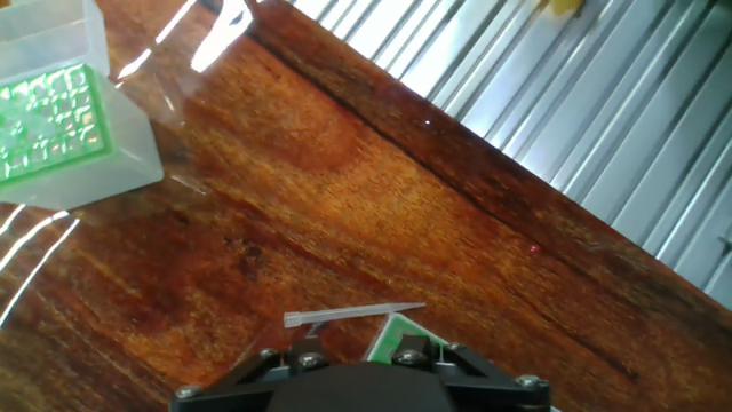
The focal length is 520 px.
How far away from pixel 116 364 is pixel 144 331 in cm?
4.3

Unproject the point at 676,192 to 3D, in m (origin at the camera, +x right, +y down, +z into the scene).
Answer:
(0.340, -0.010, 0.576)

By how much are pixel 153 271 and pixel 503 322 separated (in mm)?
379

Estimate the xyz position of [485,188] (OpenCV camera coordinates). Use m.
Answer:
(0.129, -0.015, 0.574)

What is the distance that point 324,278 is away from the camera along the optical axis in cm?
55.8

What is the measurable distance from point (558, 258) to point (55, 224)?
549 millimetres

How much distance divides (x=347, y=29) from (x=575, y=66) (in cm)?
26.8

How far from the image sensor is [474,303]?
0.55m

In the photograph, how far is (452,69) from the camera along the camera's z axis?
598 mm

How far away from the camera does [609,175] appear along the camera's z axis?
0.58 meters

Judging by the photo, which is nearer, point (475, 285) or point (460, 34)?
point (475, 285)

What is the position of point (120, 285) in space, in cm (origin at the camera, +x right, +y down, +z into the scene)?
(-26.7, 9.0, 55.7)

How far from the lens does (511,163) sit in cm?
57.9

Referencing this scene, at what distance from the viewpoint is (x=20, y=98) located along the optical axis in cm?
44.5

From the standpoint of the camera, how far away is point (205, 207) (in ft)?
1.87

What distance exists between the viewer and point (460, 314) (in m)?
0.55

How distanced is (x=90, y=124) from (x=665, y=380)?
612 millimetres

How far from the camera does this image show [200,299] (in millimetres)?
555

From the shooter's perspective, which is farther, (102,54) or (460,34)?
(460,34)

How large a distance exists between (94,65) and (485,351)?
1.552 ft
